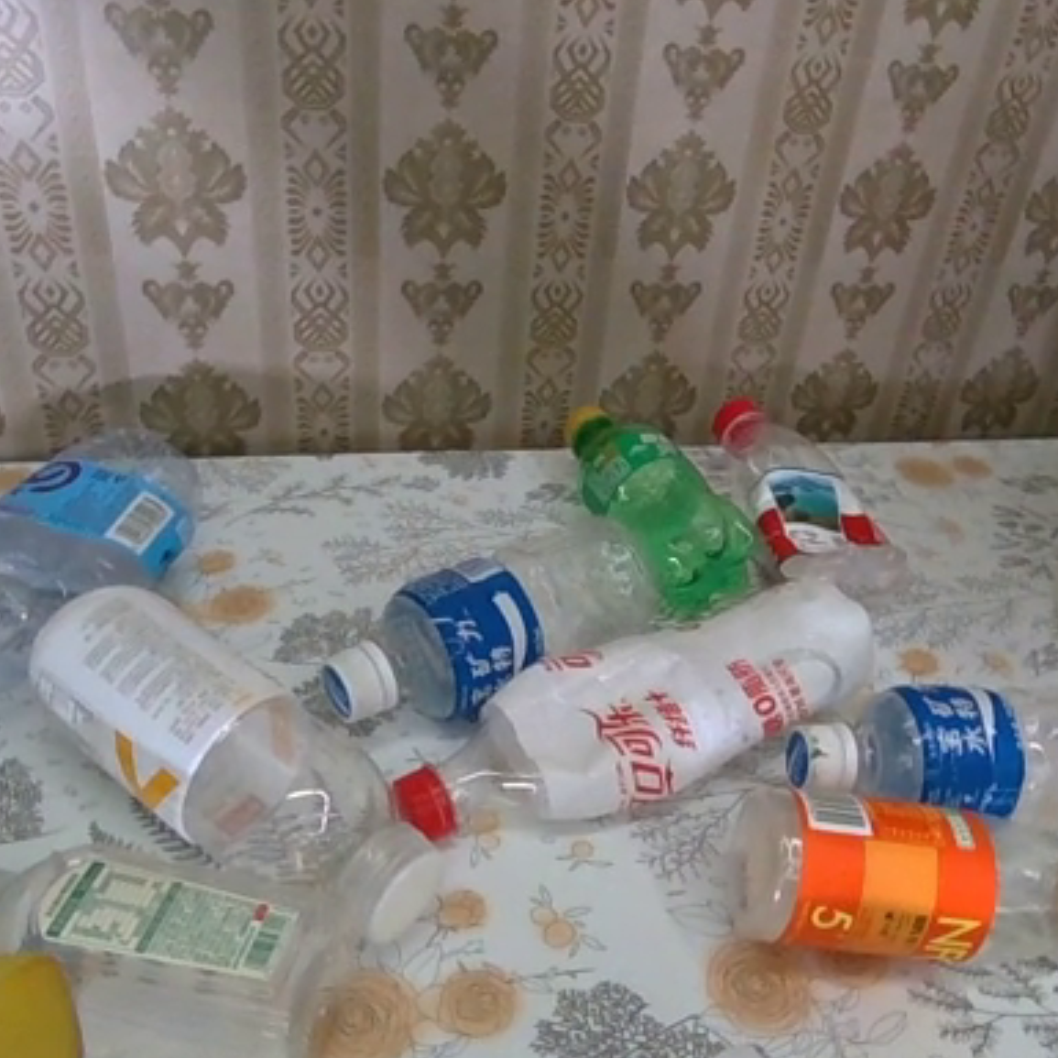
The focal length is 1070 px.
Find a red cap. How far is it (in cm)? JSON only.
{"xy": [421, 795], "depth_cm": 42.2}
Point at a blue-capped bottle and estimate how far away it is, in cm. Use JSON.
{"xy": [103, 515], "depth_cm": 50.5}
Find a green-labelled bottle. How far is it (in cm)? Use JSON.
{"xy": [641, 482], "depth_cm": 57.7}
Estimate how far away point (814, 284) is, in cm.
69.9
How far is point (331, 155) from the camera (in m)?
0.567
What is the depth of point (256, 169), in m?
0.560
